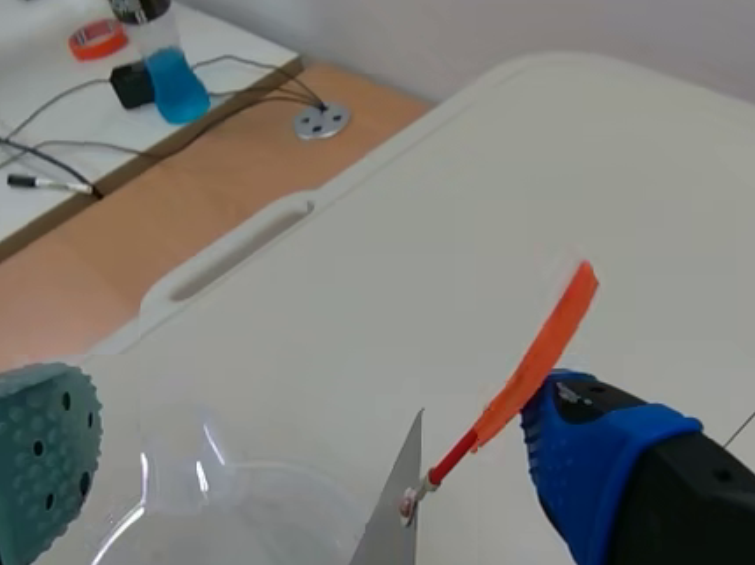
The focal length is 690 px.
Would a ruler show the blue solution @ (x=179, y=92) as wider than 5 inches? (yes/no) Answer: No.
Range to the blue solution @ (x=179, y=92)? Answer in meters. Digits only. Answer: 0.879
